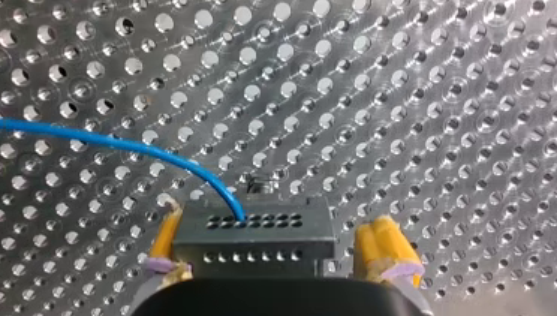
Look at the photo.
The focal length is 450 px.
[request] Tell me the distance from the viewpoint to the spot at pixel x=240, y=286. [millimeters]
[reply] 84 millimeters
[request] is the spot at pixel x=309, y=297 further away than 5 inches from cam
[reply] No
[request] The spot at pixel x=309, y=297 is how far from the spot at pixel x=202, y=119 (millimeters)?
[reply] 183 millimeters
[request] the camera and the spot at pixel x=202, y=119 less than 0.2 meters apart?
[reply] No
